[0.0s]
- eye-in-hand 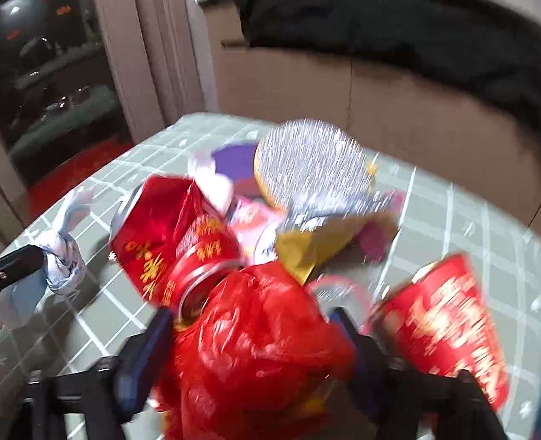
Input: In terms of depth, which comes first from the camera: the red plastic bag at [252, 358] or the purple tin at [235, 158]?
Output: The red plastic bag.
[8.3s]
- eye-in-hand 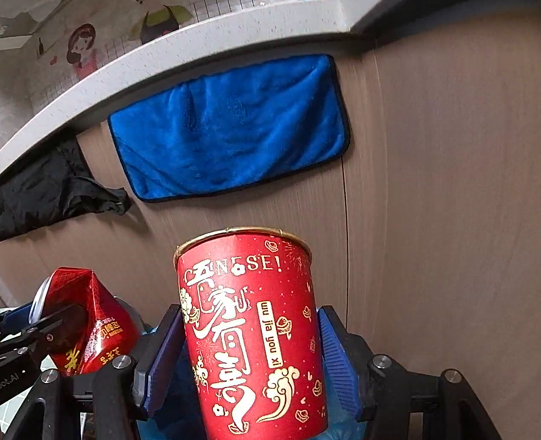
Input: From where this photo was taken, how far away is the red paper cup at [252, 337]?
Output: 0.082 m.
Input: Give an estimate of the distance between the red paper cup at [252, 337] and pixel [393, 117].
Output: 0.267 m.
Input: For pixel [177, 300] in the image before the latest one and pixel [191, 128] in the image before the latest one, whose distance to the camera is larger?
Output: Pixel [191, 128] in the image before the latest one.
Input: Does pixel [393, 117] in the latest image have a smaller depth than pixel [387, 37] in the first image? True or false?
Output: True.
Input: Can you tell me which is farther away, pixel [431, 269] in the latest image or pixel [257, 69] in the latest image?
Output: Pixel [257, 69] in the latest image.
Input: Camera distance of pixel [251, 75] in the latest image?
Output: 0.312 m.
